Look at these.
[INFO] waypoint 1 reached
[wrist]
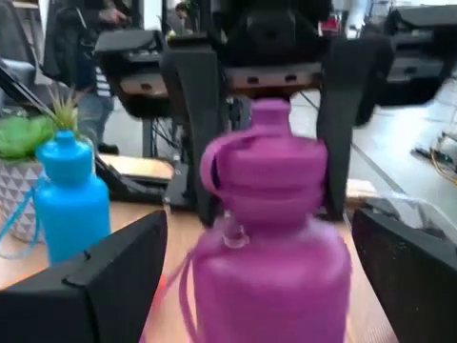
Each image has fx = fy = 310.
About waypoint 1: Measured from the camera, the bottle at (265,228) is 12.7 centimetres away.
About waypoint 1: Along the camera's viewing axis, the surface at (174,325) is 35.0 centimetres out.
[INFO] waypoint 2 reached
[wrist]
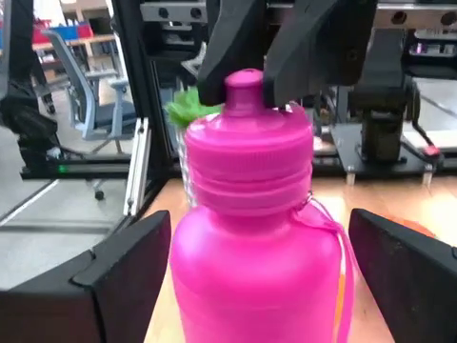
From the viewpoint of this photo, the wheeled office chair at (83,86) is 198.8 centimetres away.
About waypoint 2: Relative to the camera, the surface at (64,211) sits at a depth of 211.0 centimetres.
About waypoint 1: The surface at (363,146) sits 342.8 centimetres from the camera.
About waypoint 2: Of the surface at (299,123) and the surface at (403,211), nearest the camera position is the surface at (299,123).
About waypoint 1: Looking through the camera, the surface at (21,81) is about 48.7 centimetres away.
